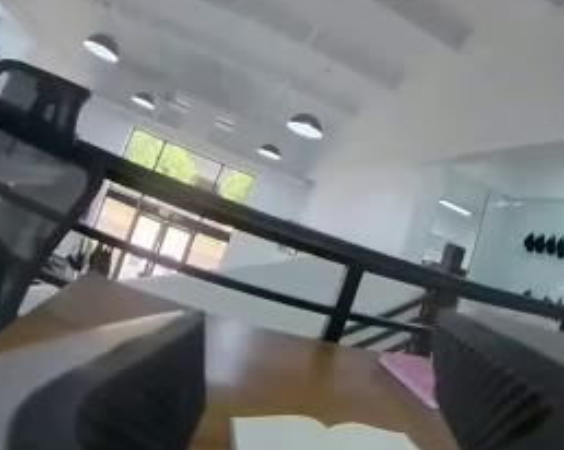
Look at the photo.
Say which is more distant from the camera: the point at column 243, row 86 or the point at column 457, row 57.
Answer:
the point at column 243, row 86
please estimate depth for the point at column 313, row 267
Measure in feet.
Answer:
8 ft
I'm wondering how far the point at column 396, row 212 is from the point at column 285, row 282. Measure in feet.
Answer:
8 ft
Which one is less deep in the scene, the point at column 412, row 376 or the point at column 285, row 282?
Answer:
the point at column 412, row 376
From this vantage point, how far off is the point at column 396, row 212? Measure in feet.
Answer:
14 ft
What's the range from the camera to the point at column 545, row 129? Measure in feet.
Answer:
7 ft
